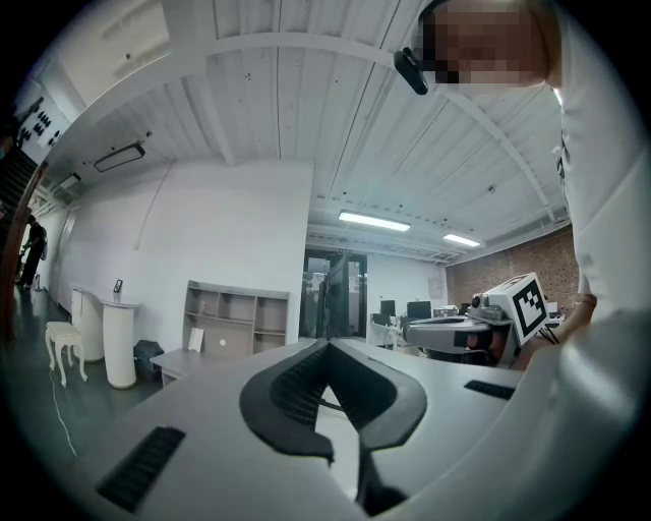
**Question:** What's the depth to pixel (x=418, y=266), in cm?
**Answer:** 456 centimeters

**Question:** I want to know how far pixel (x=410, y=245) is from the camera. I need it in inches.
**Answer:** 142 inches

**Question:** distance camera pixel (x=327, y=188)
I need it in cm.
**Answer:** 225 centimeters

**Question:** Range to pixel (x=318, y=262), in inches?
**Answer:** 165 inches

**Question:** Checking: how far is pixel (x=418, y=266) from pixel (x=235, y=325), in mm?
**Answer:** 5124 millimeters

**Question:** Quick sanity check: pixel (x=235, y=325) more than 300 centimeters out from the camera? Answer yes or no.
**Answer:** no

